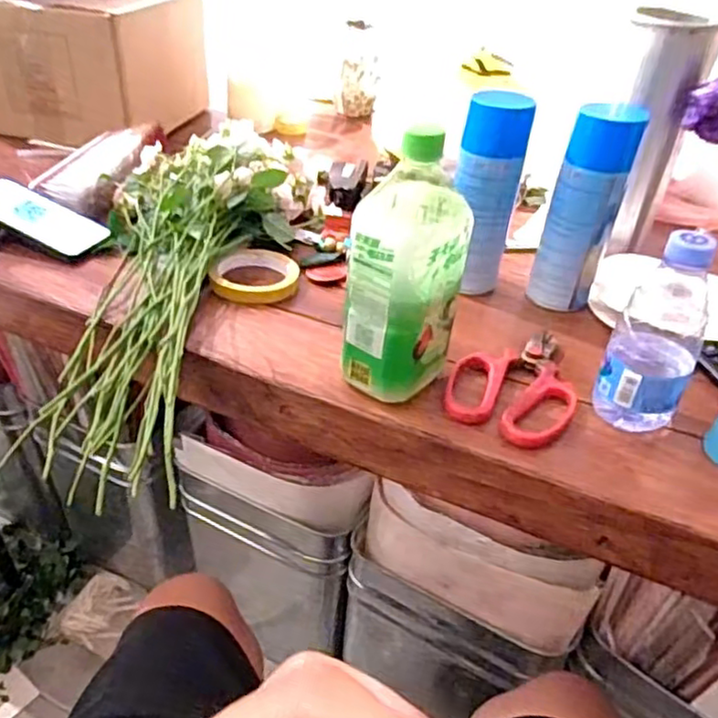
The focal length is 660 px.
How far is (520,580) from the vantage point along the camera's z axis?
734 millimetres

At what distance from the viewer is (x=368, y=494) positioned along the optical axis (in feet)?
2.847

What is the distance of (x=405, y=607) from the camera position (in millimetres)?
867

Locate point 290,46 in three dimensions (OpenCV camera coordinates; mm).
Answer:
(-127, -573, 1251)

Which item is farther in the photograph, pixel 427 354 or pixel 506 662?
pixel 506 662

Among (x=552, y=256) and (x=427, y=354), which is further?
(x=552, y=256)

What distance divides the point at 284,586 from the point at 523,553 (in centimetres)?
58.8

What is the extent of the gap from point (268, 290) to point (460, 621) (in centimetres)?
48.1

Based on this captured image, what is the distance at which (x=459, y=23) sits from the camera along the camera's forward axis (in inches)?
45.37

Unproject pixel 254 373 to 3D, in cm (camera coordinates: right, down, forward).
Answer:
(-9.6, 1.3, 59.9)

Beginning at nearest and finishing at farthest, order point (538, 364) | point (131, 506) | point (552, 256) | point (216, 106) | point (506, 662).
point (538, 364)
point (552, 256)
point (506, 662)
point (131, 506)
point (216, 106)

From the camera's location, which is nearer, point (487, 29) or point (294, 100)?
point (487, 29)

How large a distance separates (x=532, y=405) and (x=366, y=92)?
0.817 m

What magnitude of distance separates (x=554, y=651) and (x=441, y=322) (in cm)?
46.2

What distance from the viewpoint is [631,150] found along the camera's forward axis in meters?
0.645

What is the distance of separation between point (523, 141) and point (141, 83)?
616mm

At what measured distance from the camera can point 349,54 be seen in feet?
3.895

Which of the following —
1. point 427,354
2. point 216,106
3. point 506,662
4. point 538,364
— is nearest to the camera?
point 427,354

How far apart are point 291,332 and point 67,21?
611 millimetres

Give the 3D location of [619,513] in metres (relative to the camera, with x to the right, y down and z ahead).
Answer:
(0.195, 0.117, 0.506)

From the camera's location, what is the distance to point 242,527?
0.982m

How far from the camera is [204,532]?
1.121 m

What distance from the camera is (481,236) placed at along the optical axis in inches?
27.74
